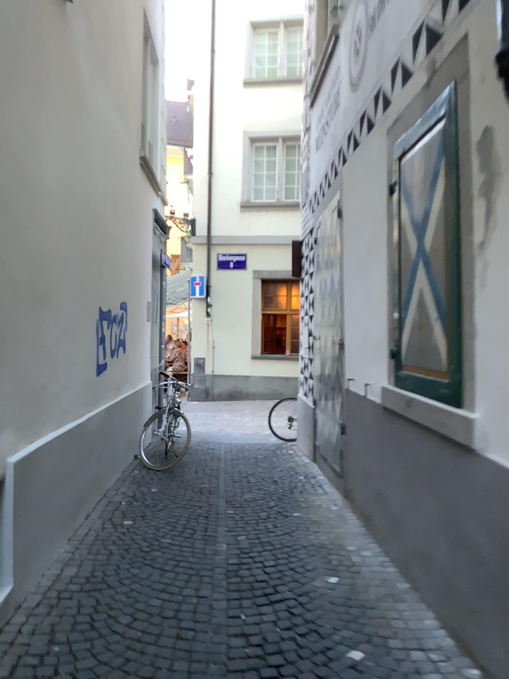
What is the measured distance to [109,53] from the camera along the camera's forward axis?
4.70m

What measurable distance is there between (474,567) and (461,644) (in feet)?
1.29

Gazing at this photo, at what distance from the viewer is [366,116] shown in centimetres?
405

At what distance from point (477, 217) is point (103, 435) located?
3544mm

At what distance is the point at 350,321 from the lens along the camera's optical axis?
4.69m

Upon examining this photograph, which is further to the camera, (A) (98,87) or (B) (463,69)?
(A) (98,87)

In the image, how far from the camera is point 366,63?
4.07m

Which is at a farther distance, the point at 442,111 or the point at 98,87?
the point at 98,87

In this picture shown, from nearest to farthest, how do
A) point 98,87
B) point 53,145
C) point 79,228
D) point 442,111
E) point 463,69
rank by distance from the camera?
point 463,69 → point 442,111 → point 53,145 → point 79,228 → point 98,87

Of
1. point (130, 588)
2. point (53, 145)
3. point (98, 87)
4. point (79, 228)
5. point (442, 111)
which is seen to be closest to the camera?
point (442, 111)

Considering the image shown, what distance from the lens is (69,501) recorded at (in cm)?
374

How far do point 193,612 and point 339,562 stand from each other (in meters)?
1.06

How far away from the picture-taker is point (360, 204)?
4.27 meters

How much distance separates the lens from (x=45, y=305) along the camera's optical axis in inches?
127

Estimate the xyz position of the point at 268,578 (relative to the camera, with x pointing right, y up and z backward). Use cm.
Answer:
(8, -143, -325)

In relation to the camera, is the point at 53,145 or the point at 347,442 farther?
the point at 347,442

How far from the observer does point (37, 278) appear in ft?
10.1

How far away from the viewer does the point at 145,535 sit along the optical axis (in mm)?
3863

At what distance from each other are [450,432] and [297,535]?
5.73 feet

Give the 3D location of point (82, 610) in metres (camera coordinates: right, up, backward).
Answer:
(-0.84, -1.37, -2.76)

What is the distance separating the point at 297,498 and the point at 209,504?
770mm

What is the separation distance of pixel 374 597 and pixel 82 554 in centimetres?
175

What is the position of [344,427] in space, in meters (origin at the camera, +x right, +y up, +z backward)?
(0.79, -0.83, -4.89)
